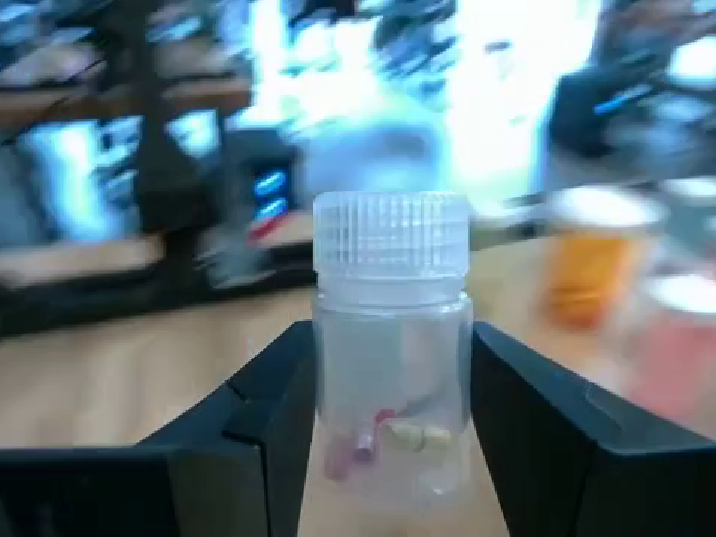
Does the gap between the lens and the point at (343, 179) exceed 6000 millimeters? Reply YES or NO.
NO

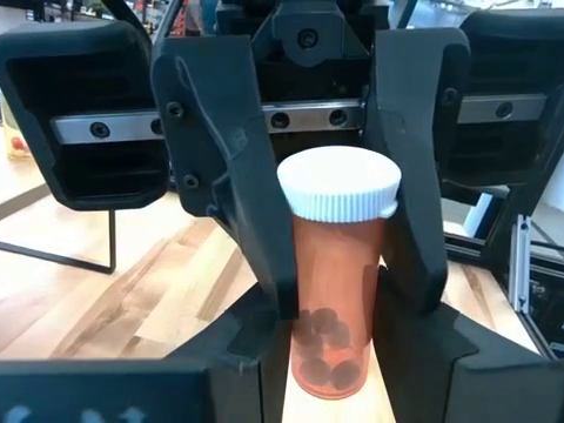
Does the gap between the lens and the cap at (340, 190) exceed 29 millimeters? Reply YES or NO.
YES

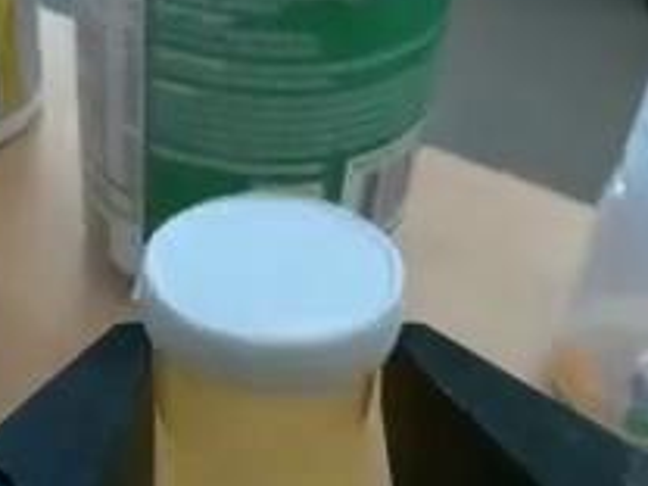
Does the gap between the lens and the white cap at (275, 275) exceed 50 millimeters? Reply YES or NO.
YES

